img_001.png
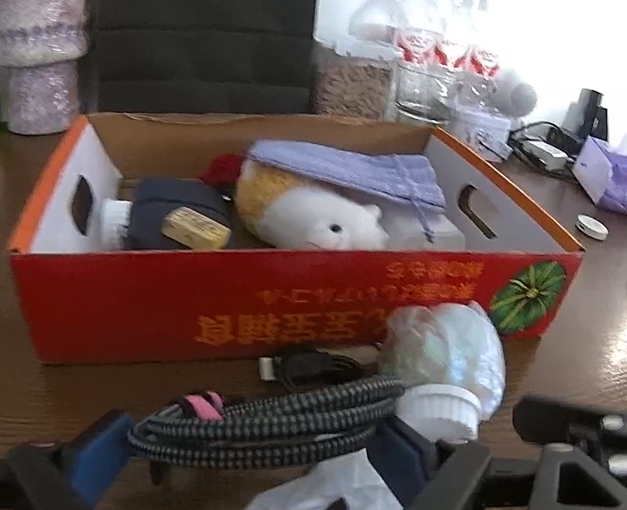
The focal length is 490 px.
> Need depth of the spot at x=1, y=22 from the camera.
About 433mm
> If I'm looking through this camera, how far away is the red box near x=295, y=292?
About 233mm
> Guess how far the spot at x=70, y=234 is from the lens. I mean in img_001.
About 256mm
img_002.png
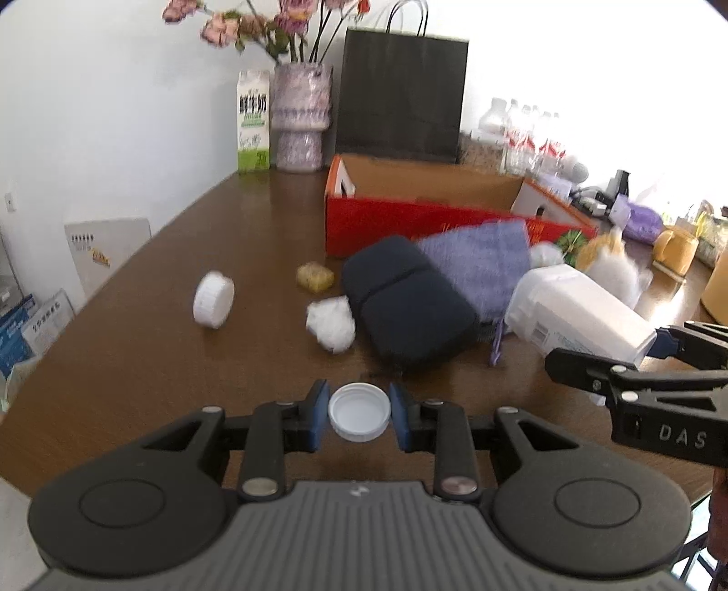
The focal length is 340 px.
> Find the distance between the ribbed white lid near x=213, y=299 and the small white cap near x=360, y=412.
About 163mm
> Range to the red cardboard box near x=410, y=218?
About 332mm
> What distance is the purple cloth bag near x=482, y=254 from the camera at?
About 270mm
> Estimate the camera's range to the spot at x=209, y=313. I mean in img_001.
About 228mm
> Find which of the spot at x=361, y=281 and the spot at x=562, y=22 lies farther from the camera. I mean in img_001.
The spot at x=562, y=22
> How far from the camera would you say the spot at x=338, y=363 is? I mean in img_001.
About 247mm
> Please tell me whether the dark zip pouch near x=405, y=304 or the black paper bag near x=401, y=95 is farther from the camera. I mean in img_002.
The black paper bag
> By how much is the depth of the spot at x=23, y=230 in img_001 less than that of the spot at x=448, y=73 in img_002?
351mm
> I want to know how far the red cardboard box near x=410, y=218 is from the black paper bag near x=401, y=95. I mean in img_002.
About 429mm
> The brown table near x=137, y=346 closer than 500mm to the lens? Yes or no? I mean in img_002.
Yes
